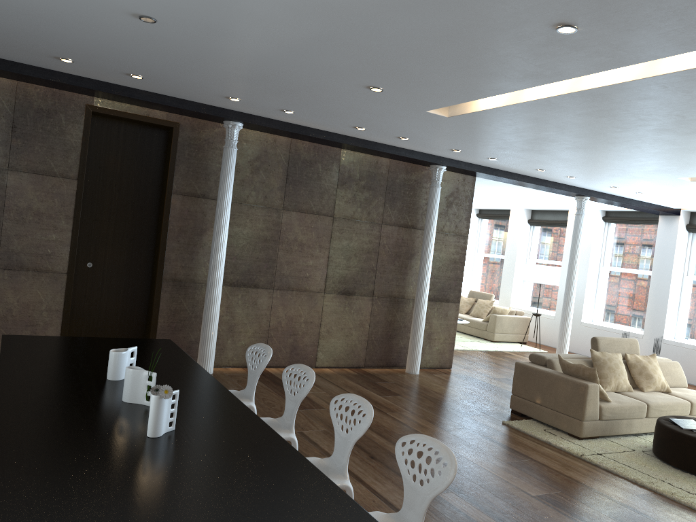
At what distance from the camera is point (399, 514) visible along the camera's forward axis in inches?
110

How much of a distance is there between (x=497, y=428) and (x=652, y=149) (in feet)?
10.6

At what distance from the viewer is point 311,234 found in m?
7.75

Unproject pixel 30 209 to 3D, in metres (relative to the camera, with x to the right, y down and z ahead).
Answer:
(-3.26, -0.53, 6.20)

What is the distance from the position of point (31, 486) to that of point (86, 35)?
360cm

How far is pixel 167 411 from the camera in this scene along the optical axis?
2.71 meters

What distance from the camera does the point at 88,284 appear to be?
22.1 feet

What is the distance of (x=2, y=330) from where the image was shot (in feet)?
20.2

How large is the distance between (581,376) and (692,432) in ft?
3.54

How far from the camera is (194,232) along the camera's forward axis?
7.02 m

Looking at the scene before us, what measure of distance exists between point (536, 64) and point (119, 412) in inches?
129

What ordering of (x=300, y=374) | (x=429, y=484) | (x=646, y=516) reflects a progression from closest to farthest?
1. (x=429, y=484)
2. (x=300, y=374)
3. (x=646, y=516)

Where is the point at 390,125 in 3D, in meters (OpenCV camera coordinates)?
(0.46, -1.46, 6.47)

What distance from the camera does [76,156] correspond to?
6.36m

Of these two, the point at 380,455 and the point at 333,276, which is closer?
the point at 380,455

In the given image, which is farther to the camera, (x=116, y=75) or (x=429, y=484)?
(x=116, y=75)

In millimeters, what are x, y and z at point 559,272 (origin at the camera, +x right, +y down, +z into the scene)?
(4222, 237, 12020)

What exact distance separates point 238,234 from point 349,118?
2.01 meters

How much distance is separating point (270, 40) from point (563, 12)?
195cm

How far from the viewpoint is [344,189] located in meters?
7.93

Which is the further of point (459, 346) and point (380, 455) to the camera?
point (459, 346)

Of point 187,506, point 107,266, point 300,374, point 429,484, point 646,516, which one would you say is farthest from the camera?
point 107,266

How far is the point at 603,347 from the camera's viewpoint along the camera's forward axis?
23.3 ft
